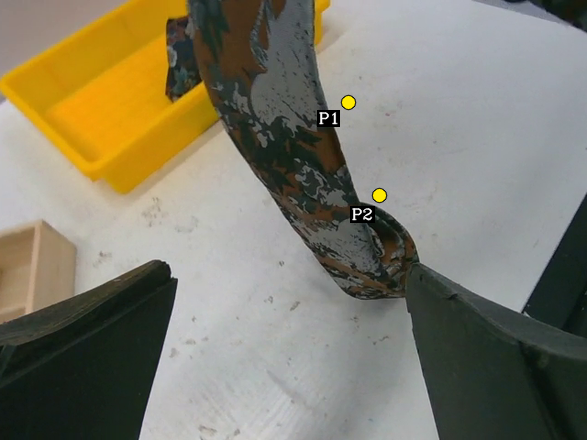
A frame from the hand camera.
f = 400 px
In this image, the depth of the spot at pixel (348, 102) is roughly 48cm.
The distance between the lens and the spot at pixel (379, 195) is 40cm.
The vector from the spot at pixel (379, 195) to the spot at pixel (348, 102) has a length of 14cm.
